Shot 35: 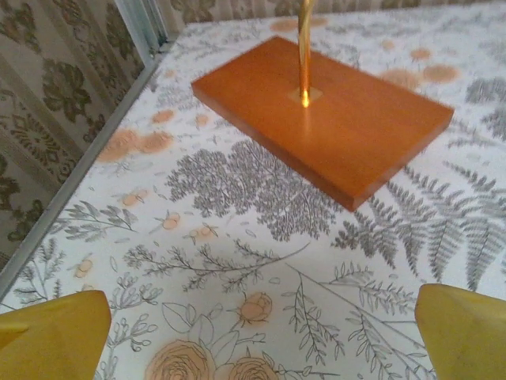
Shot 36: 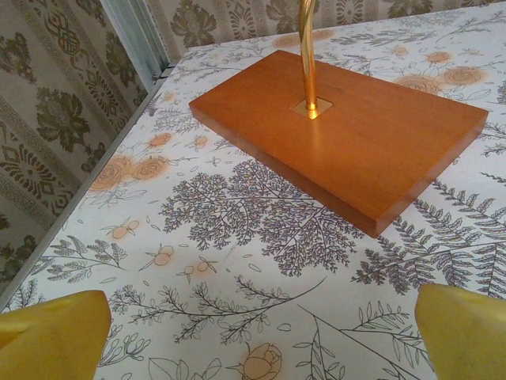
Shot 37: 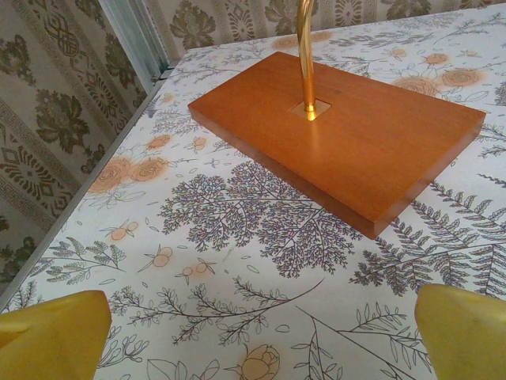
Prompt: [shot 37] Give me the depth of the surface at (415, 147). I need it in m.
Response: 0.198 m

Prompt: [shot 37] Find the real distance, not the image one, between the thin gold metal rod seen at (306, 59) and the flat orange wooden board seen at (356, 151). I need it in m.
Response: 0.074 m

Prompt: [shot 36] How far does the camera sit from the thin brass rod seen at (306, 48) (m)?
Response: 0.210 m

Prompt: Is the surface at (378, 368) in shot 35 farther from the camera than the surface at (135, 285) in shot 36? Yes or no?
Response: No

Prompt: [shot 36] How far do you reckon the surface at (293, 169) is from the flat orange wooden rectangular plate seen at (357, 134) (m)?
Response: 0.053 m

